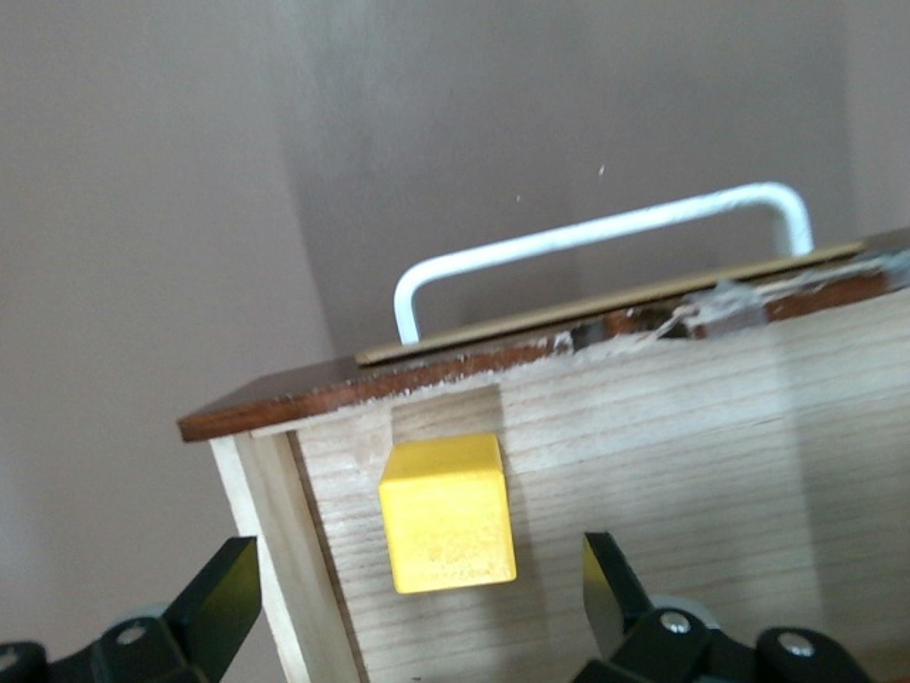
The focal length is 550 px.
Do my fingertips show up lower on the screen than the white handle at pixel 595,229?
Yep.
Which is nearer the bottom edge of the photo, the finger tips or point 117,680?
Point 117,680 is nearer the bottom of the photo than the finger tips.
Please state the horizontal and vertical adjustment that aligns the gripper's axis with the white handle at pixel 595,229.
The sideways and vertical offset from the gripper's axis to the white handle at pixel 595,229 is 64 mm to the right and 97 mm up.
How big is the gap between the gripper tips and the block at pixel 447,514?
The block at pixel 447,514 lies roughly 52 mm from the fingertips.
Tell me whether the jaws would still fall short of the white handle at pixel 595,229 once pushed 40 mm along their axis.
yep
